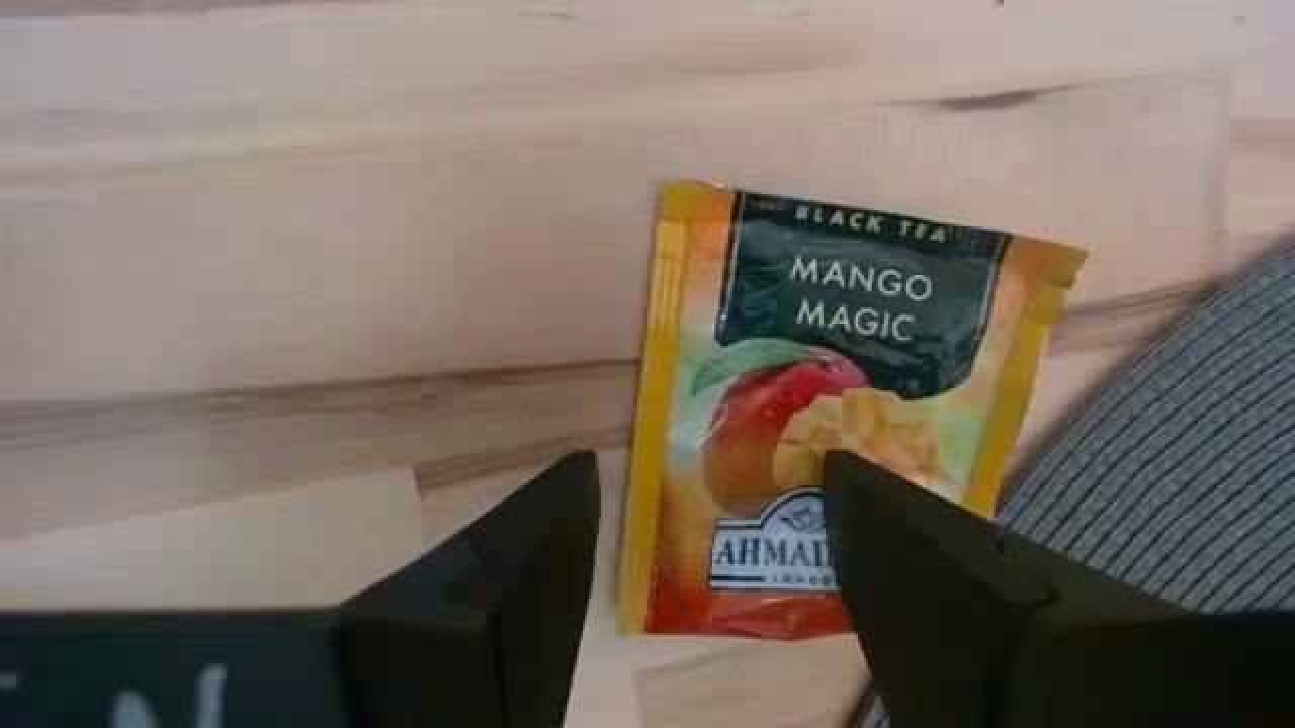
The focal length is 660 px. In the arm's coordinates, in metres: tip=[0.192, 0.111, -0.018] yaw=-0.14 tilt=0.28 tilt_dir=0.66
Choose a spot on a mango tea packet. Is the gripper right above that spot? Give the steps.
Mango tea packet: pixel (830, 405)
Going straight down, the gripper lands at: (713, 484)
Offset right in the image ≈ 0.017 m
Offset up in the image ≈ 0.014 m
Image right, in the arm's axes = (cos(yaw), sin(yaw)) = (cos(-0.14), sin(-0.14)) = (0.990, -0.140)
Image up, in the arm's axes = (-sin(yaw), cos(yaw)) = (0.140, 0.990)
Move = offset right × image right + offset up × image up = 0.017 × (0.990, -0.140) + 0.014 × (0.140, 0.990) = (0.019, 0.011) m
Target = tip + move = (0.192, 0.111) + (0.019, 0.011) = (0.211, 0.122) m
Length of the move = √(0.019² + 0.011²) = 0.022 m
Lined up (within 0.02 m)? 0.022 ≥ 0.02, so no
